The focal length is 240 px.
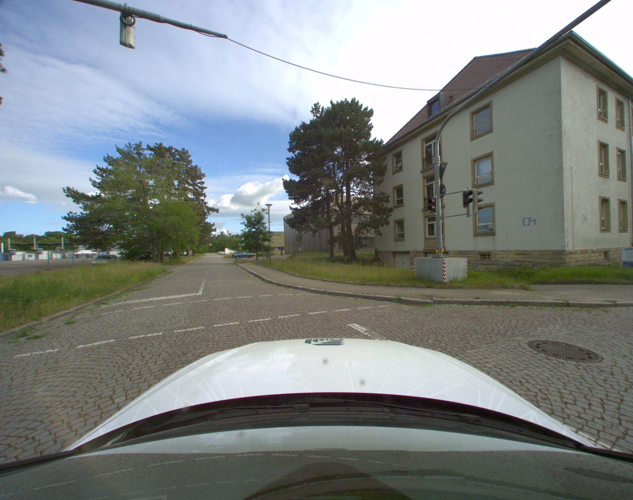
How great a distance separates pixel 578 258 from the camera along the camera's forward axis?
1341 centimetres

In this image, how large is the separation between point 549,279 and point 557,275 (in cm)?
35

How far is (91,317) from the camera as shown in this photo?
19.9 ft

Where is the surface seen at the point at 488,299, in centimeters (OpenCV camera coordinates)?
(476, 144, 672)

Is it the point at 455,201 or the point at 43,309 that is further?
the point at 455,201

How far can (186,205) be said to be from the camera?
114 ft

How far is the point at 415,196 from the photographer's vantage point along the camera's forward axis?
22.3 metres

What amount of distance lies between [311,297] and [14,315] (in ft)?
22.9

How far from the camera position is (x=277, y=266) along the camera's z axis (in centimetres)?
1919

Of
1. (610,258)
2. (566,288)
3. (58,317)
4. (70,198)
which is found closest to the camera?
(58,317)

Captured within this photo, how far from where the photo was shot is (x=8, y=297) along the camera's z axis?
5526mm

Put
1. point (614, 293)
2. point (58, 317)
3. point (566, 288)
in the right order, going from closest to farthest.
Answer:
point (58, 317) → point (614, 293) → point (566, 288)

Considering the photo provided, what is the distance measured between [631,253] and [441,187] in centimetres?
987

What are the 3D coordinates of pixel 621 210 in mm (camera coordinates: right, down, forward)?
(21183, -2628, 16677)

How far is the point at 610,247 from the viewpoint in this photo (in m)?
15.3

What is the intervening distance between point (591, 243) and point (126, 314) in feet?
75.4

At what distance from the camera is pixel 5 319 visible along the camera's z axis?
5061 millimetres

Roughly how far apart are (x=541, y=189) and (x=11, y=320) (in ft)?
71.6

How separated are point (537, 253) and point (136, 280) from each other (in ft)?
75.2

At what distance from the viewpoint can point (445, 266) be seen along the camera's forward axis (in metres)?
8.75

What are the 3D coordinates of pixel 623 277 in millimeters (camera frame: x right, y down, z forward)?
(11788, 1102, 9216)

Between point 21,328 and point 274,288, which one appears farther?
point 274,288
